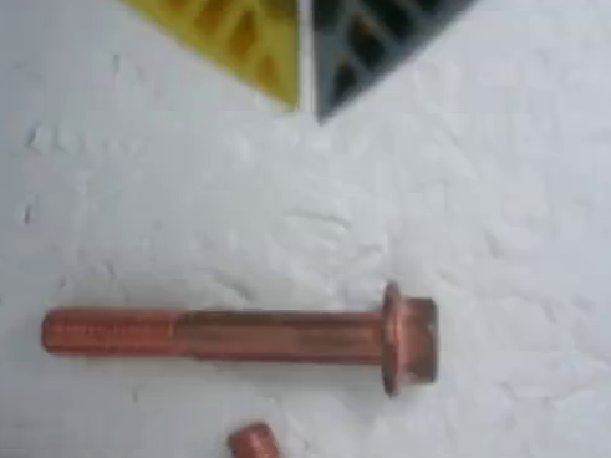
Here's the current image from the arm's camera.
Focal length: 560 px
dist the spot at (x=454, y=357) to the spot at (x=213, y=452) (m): 0.10
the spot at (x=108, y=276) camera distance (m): 0.22
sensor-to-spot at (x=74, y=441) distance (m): 0.22
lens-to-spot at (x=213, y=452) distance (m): 0.22
